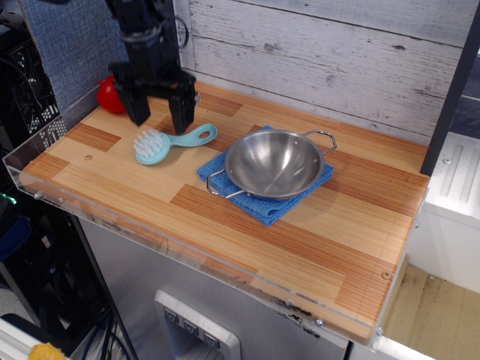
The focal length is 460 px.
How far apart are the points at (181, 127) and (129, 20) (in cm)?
11.8
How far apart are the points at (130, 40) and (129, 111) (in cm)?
9.6
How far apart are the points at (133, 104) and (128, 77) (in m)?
0.029
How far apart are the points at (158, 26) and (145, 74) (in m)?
0.048
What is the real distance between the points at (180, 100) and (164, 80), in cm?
2.4
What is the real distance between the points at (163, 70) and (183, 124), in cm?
5.8
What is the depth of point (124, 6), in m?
0.407
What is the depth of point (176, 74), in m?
0.456
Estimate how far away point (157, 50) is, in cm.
44.2
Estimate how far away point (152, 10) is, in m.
0.420
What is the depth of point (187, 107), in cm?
46.9
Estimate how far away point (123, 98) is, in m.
0.487
